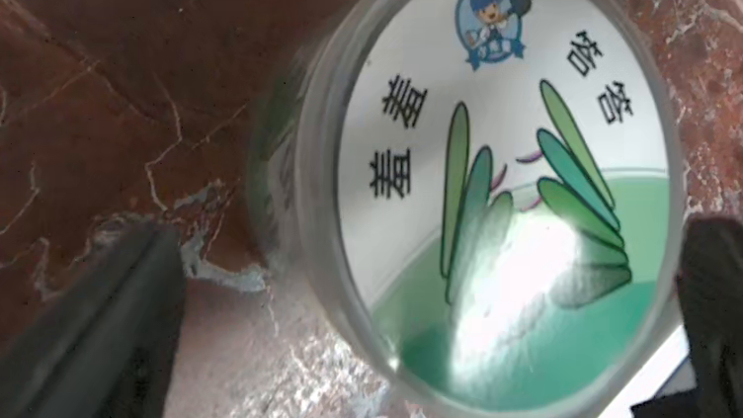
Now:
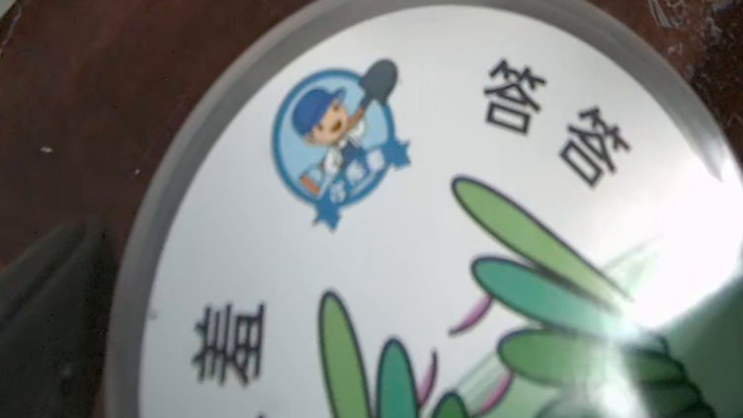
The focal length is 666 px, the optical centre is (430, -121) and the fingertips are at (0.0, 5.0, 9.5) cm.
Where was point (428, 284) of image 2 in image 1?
[513, 128]
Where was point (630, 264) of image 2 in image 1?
[613, 175]
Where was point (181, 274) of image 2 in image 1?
[389, 48]
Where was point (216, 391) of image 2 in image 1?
[390, 122]
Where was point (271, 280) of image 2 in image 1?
[434, 79]
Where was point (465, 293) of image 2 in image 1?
[530, 144]
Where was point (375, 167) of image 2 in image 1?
[505, 50]
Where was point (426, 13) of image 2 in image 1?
out of view
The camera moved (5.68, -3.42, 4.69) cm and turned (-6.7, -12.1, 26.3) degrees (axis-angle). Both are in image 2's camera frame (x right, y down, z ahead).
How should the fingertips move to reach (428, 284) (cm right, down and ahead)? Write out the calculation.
Same point in image 1: (513, 128)
Lens distortion: small
Without the rotation = (513, 128) rotated by (6.7, 12.1, -26.3) degrees = (742, -38)
Disparity in y = -38 - 284 = -322 px
Pixels from centre = -38 - (-121) = 83 px
Depth = (focal length * move down - pixels from centre * move ahead) / disparity = (666 * (-3.42) - 83 * 4.69) / (-322) = (-2277.72 - 389.27) / (-322) = -2666.99 / (-322) = 8.3 cm
Right of the camera ≈ 0.0 cm
Down from the camera ≈ 4.7 cm
From the fingertips = (right, down, depth) - fingertips = (0.0, 4.7, 8.3) - (0.0, 5.0, 9.5) = (0.0, -0.3, -1.2) cm
If I closed now, would that point be between the fingertips? yes
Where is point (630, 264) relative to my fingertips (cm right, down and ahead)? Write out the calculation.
Same point in image 1: (613, 175)
Lens distortion: small
Without the rotation = (613, 175) rotated by (6.7, 12.1, -26.3) degrees = (868, -36)
Disparity in y = -36 - 264 = -300 px
Pixels from centre = -36 - (-121) = 85 px
Depth = (focal length * move down - pixels from centre * move ahead) / disparity = (666 * (-3.42) - 85 * 4.69) / (-300) = (-2277.72 - 398.65) / (-300) = -2676.37 / (-300) = 8.9 cm
Right of the camera ≈ 2.7 cm
Down from the camera ≈ 4.8 cm
From the fingertips = (right, down, depth) - fingertips = (2.7, 4.8, 8.9) - (0.0, 5.0, 9.5) = (2.7, -0.2, -0.6) cm
If I closed now, would that point be between the fingertips? maybe
